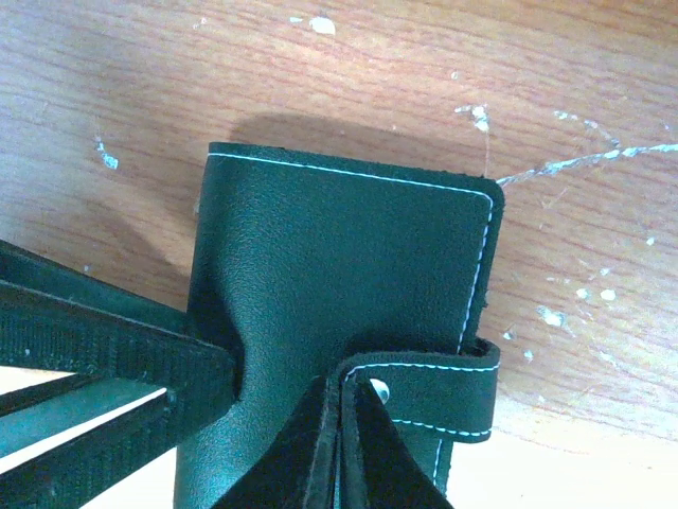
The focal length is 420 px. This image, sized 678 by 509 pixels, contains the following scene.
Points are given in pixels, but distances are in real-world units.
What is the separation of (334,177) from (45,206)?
94 millimetres

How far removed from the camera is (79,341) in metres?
0.07

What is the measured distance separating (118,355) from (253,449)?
45mm

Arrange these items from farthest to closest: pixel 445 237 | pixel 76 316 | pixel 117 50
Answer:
1. pixel 117 50
2. pixel 445 237
3. pixel 76 316

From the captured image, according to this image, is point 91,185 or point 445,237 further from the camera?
point 91,185

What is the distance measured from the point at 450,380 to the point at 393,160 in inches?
2.28

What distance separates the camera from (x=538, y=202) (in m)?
0.11

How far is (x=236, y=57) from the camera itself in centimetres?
11.5

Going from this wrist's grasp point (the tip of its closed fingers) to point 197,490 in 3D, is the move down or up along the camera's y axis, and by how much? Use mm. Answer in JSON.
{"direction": "down", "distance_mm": 30}

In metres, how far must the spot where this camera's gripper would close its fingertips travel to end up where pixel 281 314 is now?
0.02

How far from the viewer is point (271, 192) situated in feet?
0.32

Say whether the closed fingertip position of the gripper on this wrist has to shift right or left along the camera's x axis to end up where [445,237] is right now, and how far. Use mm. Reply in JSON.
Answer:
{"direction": "right", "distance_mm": 23}

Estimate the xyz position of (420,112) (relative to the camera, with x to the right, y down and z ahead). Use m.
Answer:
(0.022, -0.037, 0.110)

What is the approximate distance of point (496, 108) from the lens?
108 millimetres

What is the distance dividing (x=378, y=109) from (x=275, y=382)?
0.249 feet

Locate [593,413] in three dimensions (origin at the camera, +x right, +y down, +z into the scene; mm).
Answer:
(70, 44, 112)

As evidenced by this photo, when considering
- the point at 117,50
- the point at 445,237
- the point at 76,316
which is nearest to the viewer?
the point at 76,316

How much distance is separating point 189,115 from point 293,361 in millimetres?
75

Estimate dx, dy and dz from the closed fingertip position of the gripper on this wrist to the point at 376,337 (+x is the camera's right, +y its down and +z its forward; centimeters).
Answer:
(0.8, -1.2, 0.4)

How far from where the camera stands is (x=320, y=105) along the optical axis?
113 millimetres

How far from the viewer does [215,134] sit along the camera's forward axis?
11.8 centimetres

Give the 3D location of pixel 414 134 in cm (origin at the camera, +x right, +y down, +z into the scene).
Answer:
(2.0, -3.2, 11.1)

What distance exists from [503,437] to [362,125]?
3.75 inches

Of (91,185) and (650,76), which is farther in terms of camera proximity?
(91,185)

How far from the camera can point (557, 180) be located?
10.8cm

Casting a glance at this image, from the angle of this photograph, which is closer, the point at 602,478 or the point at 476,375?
the point at 476,375

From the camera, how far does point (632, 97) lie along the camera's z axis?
0.10m
